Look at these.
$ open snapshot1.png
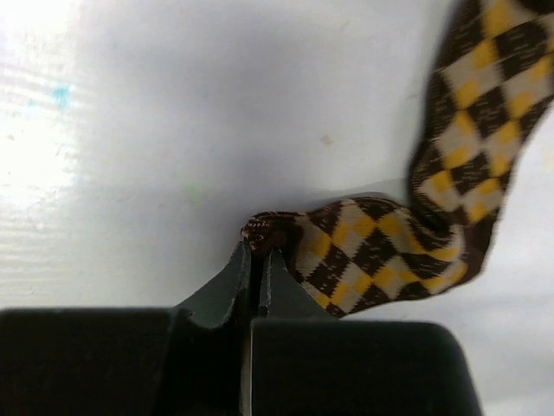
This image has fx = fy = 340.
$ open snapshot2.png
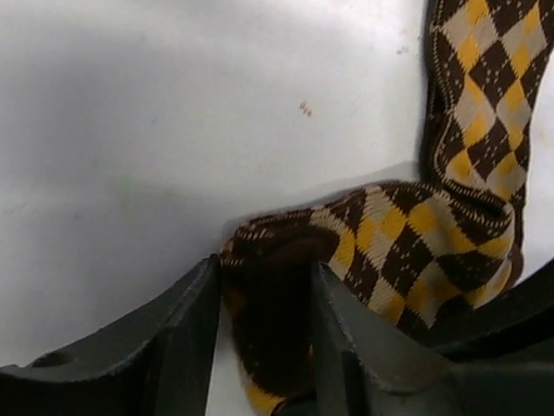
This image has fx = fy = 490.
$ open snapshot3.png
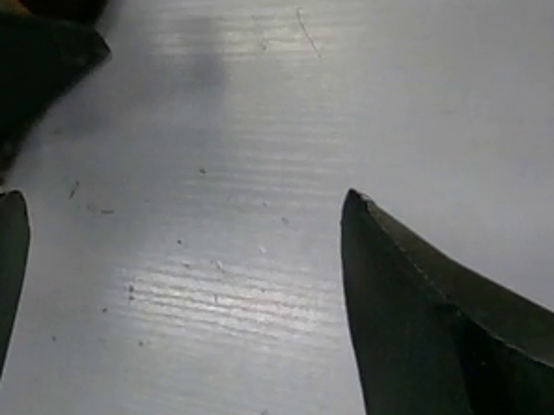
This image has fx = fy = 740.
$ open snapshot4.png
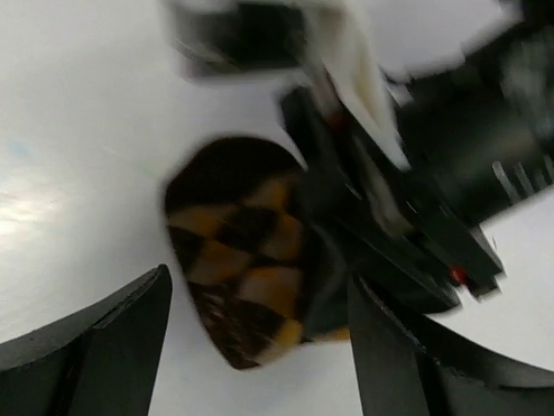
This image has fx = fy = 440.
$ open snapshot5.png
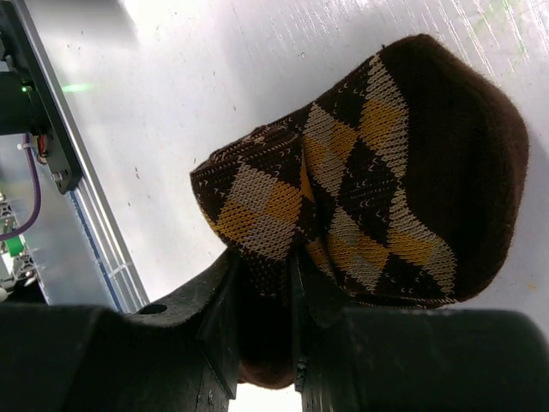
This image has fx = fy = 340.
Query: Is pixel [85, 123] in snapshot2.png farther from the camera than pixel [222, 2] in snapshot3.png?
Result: No.
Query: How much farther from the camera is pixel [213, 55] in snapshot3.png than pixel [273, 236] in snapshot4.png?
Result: 6.0cm.
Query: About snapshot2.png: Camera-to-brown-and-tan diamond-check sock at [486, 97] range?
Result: Roughly 18.8cm.
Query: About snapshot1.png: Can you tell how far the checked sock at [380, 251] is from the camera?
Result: Roughly 18.0cm.
